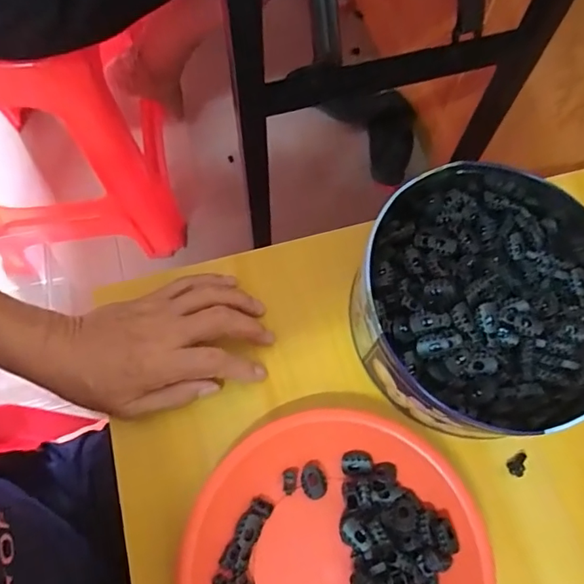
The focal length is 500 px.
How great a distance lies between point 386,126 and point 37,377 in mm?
960

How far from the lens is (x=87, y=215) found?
2.829 feet

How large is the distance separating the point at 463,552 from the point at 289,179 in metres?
1.017

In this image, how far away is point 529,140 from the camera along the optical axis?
0.701 m

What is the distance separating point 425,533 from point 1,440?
1.176 feet

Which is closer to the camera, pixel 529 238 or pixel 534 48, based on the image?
pixel 529 238

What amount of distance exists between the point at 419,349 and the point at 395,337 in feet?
0.060

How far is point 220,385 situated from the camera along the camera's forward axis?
38.1cm

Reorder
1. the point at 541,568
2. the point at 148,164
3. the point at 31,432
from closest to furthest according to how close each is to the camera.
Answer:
the point at 541,568 → the point at 31,432 → the point at 148,164

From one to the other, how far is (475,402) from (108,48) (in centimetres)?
77.0

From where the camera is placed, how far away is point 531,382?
0.344 meters

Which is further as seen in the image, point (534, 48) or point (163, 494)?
point (534, 48)

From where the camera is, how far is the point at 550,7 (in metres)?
0.525

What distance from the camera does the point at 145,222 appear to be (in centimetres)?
92.2

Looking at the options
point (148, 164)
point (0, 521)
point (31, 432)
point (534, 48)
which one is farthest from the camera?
point (148, 164)

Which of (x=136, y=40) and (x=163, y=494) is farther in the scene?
(x=136, y=40)

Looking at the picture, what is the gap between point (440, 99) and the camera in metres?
0.952

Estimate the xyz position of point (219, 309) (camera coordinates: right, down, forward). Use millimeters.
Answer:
(-53, 12, 372)

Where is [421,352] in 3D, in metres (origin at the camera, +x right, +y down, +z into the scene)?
(0.089, 0.041, 0.346)

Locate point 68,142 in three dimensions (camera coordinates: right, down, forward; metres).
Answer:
(-0.507, -0.340, 1.143)

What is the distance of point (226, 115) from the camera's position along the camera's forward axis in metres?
1.043

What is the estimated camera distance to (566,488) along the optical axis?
363 millimetres

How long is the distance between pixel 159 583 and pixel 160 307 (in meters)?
0.201
